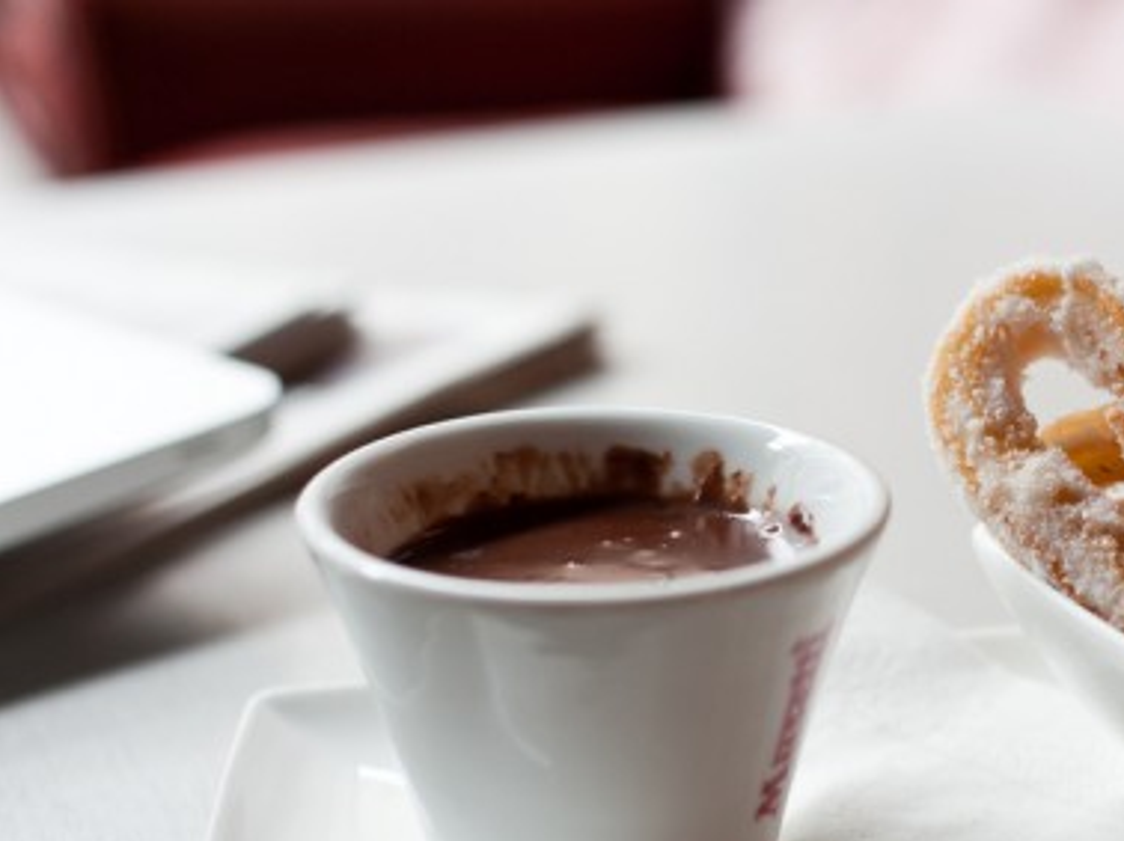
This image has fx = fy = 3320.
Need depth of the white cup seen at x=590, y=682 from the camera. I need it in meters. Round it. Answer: 0.46m from the camera.
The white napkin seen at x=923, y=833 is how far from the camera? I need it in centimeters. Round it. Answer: 51cm, roughly.
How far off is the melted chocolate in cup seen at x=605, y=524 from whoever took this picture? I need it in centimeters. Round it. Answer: That's 52cm.
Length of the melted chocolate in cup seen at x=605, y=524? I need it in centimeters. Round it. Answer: 6cm, roughly.
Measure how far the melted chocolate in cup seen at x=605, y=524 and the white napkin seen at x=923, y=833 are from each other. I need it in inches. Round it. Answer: Around 3in, point to point.
